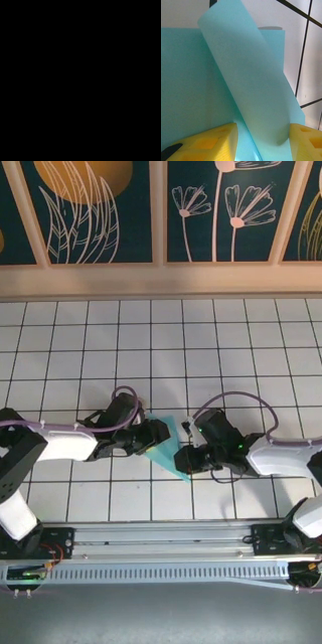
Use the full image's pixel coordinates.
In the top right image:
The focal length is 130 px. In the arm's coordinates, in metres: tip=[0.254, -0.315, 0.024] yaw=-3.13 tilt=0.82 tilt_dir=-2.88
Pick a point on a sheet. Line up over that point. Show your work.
Sheet: pixel (251, 87)
Where the gripper would land: (262, 129)
Error right in the image: about -0.013 m
Error up in the image: about 0.034 m
Image right, in the arm's axes = (cos(yaw), sin(yaw)) = (cos(-3.13), sin(-3.13)) = (-1.000, -0.012)
Image up, in the arm's axes = (-sin(yaw), cos(yaw)) = (0.012, -1.000)
Move = error right * image right + error up * image up = -0.013 * (-1.000, -0.012) + 0.034 * (0.012, -1.000) = (0.013, -0.034) m
Target = tip + move = (0.254, -0.315) + (0.013, -0.034) = (0.267, -0.349) m
Length of the move = sqrt(0.013^2 + (-0.034)^2) = 0.036 m
Already lined up (within 0.02 m)? 0.036 >= 0.02, so no
